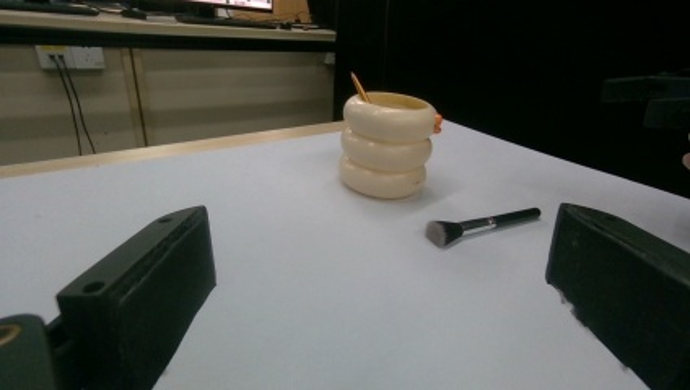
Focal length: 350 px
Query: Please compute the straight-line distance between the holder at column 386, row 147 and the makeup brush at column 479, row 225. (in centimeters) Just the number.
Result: 11.9
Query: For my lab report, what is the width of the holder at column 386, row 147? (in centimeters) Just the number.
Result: 9.8
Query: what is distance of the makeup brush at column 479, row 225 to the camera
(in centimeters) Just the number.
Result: 34.0
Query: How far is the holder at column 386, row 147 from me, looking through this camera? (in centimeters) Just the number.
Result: 35.9
